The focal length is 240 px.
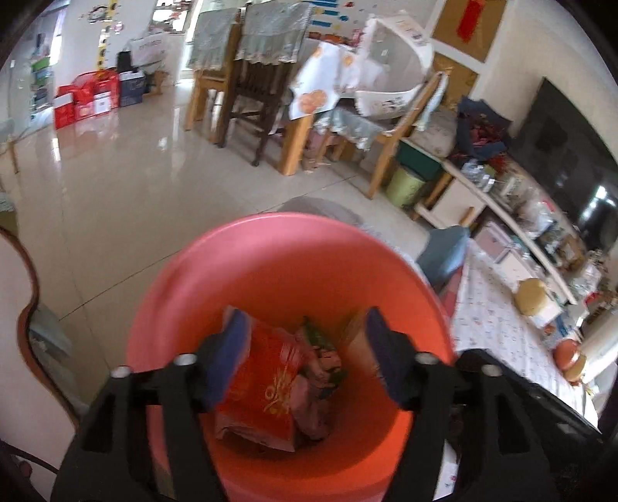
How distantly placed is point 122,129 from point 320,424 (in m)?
2.17

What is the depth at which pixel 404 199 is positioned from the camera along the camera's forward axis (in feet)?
4.69

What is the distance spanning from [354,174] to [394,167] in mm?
297

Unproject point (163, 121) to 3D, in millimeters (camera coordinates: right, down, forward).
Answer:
(-1191, -1092, 1503)

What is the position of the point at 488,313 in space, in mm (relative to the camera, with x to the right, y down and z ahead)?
(290, 98, 283)

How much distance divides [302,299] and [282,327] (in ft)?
0.18

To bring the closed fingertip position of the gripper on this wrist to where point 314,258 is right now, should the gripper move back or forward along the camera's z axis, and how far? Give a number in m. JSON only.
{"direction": "forward", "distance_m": 0.089}

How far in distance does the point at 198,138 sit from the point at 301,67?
3.022 feet

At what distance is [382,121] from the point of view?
3.713 ft

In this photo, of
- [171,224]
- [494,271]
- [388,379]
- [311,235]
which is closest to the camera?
[388,379]

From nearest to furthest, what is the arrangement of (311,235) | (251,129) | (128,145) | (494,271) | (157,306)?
1. (157,306)
2. (311,235)
3. (494,271)
4. (128,145)
5. (251,129)

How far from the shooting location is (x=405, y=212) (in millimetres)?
1471

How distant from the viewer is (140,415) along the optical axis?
0.161 feet

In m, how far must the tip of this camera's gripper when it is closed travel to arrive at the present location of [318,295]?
0.12

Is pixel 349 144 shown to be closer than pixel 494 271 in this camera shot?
No

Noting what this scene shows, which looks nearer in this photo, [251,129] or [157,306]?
[157,306]

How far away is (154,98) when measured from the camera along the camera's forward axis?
1944 mm

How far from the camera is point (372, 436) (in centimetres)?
15.0

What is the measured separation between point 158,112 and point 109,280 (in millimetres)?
1899

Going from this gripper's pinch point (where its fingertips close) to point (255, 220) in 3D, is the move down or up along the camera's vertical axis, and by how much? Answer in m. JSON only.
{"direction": "up", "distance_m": 0.059}

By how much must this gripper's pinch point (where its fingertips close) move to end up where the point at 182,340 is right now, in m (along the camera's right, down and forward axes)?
(-0.086, 0.028, 0.012)

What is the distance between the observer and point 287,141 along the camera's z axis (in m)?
1.17

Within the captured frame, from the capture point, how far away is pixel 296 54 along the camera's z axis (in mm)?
734

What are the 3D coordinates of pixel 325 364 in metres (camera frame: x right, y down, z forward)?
(0.023, 0.131, 0.255)

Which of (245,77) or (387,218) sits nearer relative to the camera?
(245,77)

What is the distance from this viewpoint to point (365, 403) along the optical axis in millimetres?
201

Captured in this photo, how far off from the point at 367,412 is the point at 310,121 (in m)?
1.23
